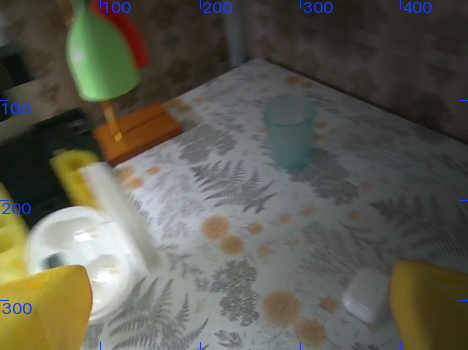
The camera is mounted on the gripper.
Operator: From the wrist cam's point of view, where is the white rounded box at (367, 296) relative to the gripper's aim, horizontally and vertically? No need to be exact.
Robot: Right 140 mm / down 235 mm
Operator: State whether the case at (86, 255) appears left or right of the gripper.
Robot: Left
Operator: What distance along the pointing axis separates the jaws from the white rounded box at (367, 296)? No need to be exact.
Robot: Roughly 205 mm
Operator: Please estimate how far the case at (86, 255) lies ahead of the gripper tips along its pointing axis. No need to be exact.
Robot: Roughly 62 mm
